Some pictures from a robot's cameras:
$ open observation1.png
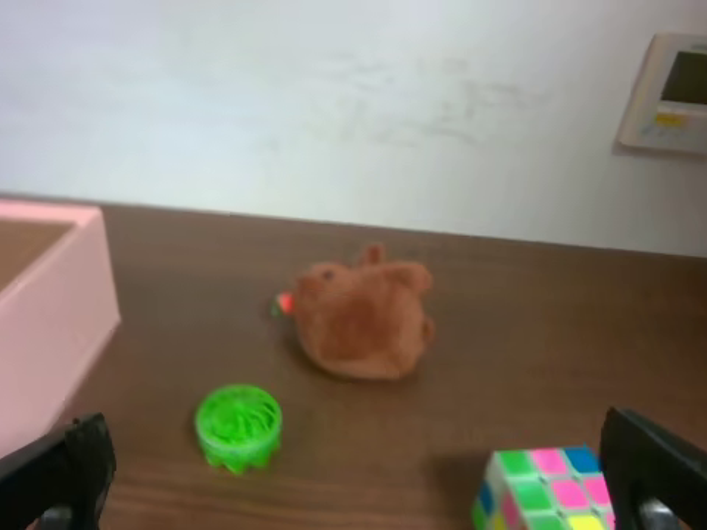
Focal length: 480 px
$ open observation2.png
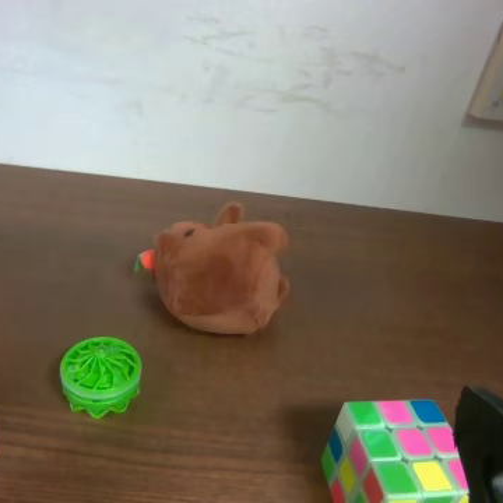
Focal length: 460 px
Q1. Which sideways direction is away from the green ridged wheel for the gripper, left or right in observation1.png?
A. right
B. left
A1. A

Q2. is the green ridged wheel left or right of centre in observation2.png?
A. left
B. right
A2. A

